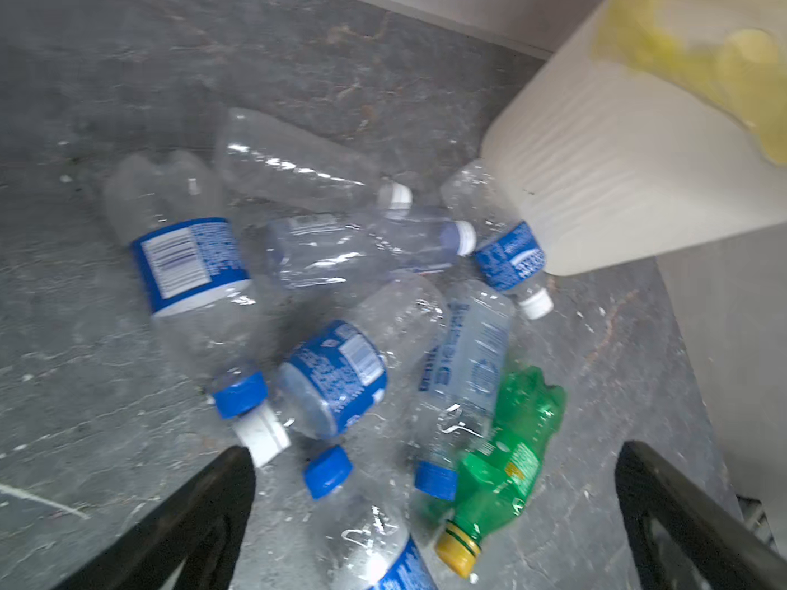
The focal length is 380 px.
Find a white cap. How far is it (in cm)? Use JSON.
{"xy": [260, 432], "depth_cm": 22.6}
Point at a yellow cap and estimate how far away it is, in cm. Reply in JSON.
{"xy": [458, 549], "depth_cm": 27.0}
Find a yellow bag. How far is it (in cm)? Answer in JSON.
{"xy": [745, 17], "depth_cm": 21.4}
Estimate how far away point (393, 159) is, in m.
0.39
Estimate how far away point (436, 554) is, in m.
0.30
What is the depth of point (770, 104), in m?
0.22
